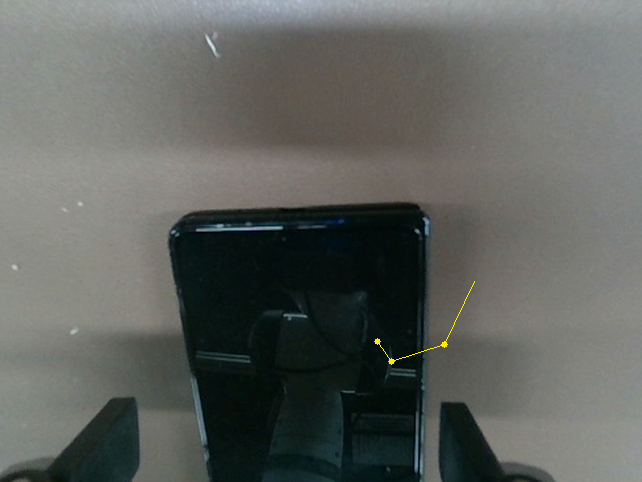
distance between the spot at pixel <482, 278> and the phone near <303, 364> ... 58 mm
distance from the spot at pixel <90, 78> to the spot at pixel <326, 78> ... 61 mm
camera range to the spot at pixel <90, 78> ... 131 mm
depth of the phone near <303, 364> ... 152 mm
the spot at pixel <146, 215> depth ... 146 mm
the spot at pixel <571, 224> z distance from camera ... 142 mm
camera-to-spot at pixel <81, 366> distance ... 168 mm
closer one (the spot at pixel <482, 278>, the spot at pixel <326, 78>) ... The spot at pixel <326, 78>
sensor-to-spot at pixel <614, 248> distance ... 144 mm
